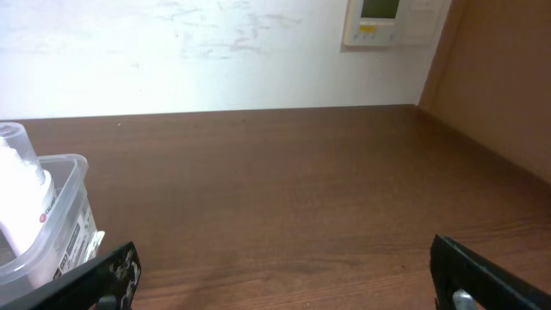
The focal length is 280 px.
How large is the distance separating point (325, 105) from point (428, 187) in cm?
31.3

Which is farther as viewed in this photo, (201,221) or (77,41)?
(77,41)

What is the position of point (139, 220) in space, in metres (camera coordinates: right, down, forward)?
(-0.156, 0.077, 0.324)

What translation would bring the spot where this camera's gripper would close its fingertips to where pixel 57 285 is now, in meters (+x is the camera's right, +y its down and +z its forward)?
(-0.050, -0.004, -0.031)

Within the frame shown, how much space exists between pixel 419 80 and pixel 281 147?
1.392 ft

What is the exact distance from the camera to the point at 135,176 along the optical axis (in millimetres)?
396

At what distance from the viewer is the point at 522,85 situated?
1.584 feet

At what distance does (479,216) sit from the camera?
1.187 feet

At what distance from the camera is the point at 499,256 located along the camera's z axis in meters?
0.31

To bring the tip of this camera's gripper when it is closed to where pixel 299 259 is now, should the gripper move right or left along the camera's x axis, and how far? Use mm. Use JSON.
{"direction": "right", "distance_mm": 27}

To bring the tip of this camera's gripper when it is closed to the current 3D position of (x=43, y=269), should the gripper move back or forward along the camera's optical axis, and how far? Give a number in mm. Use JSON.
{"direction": "forward", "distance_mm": 91}

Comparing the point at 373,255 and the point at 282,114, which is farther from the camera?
the point at 282,114

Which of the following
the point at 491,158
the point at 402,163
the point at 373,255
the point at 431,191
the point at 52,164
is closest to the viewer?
the point at 52,164

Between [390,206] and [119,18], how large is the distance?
532 mm

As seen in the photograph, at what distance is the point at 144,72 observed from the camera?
535 millimetres

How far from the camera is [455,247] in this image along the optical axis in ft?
0.26

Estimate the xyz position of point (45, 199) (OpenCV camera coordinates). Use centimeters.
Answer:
(-17.6, 3.5, 21.4)

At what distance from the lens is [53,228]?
19.0cm

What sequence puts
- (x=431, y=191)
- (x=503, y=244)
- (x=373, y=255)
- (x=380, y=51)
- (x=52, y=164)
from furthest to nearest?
1. (x=380, y=51)
2. (x=431, y=191)
3. (x=503, y=244)
4. (x=373, y=255)
5. (x=52, y=164)

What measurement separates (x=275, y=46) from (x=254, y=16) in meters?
0.07

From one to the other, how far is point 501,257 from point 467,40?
1.547 ft

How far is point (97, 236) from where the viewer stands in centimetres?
27.6

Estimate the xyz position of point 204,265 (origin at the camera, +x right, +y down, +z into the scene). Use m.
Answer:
(-0.068, 0.111, 0.276)

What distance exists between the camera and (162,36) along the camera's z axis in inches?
20.01

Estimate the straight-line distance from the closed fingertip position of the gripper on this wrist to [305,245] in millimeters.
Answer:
223

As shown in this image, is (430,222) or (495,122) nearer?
(430,222)

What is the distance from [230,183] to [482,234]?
0.32 m
